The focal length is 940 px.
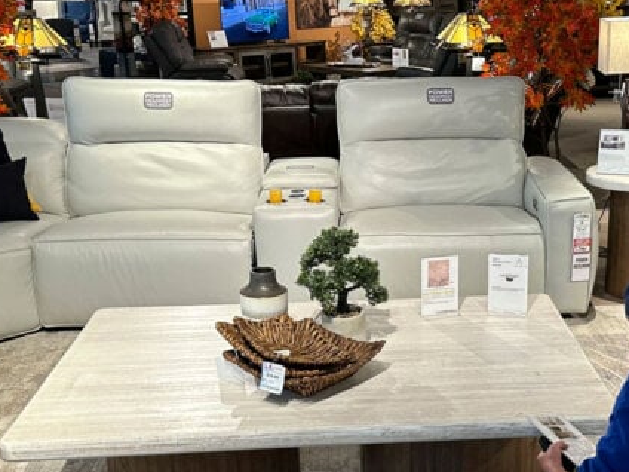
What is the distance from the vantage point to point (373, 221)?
3940mm

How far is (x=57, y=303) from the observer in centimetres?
404

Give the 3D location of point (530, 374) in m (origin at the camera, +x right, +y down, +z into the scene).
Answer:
(0.57, 0.37, 2.44)

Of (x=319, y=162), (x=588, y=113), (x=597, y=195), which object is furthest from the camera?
(x=588, y=113)

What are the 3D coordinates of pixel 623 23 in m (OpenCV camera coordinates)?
(1.35, -0.93, 4.06)

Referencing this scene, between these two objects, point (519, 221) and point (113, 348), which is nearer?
point (113, 348)

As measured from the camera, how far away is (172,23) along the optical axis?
9760 millimetres

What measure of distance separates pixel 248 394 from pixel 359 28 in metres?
7.61

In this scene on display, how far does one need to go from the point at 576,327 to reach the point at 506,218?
0.55m

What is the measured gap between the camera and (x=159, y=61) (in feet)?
30.4

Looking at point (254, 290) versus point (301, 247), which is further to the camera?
point (301, 247)

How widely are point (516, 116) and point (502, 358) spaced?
1.99m

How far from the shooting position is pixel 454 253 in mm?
3725

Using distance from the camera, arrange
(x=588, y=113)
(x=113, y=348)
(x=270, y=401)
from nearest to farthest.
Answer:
(x=270, y=401) → (x=113, y=348) → (x=588, y=113)

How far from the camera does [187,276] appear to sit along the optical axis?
3.91 metres

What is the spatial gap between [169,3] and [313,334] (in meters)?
8.74

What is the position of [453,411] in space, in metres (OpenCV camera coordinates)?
(0.34, 0.43, 2.25)

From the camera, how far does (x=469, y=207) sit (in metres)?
4.15

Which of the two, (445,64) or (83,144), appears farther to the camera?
(445,64)

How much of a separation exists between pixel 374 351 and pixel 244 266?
57.3 inches

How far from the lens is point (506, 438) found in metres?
2.33

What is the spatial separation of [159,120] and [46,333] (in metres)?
1.06

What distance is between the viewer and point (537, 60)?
503 cm
